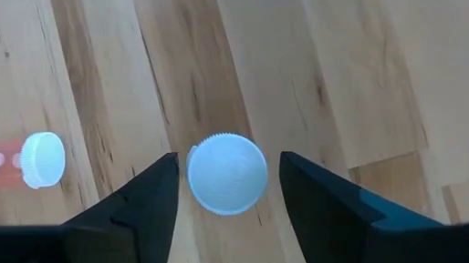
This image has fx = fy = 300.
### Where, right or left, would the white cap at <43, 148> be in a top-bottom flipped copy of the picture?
left

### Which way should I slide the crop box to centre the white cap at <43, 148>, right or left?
left

